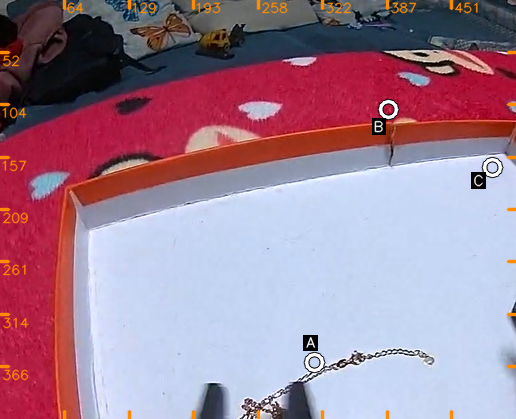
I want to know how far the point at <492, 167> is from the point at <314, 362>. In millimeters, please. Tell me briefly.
Straight line: 196mm.
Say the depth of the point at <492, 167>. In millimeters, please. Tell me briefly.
Roughly 239mm from the viewpoint.
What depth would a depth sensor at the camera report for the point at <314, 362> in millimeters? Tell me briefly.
The depth is 142mm.
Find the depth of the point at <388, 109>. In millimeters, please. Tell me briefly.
The depth is 292mm.
